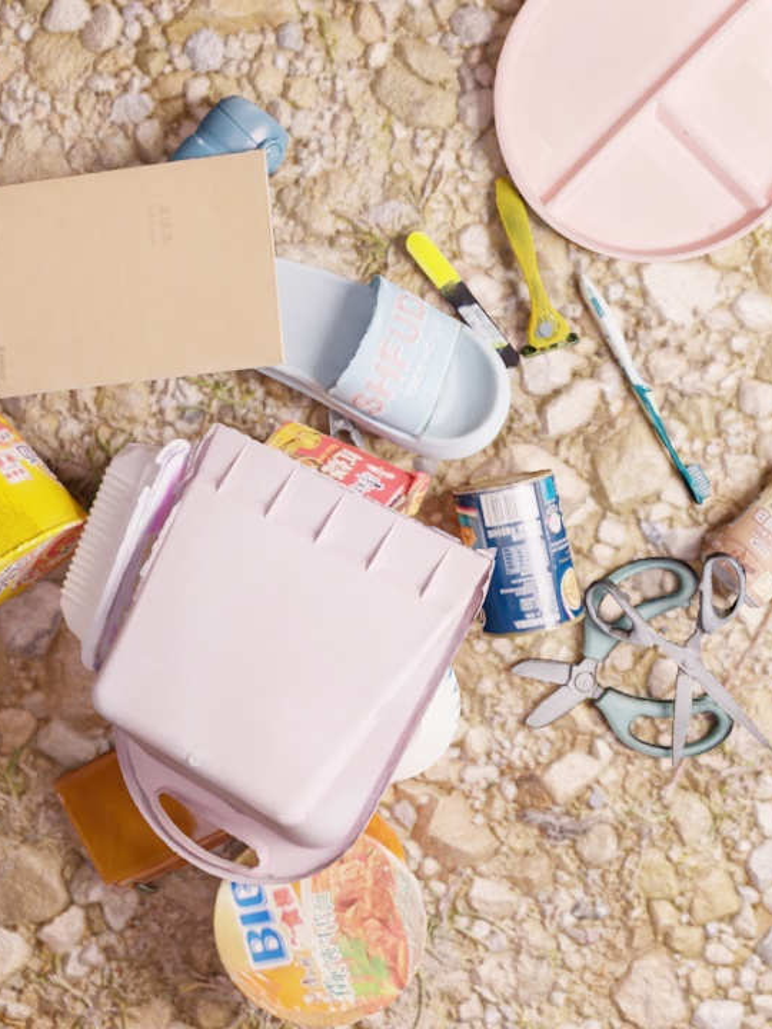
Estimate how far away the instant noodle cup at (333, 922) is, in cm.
97.3
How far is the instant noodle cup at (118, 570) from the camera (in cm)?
95.0
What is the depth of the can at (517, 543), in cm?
95.0
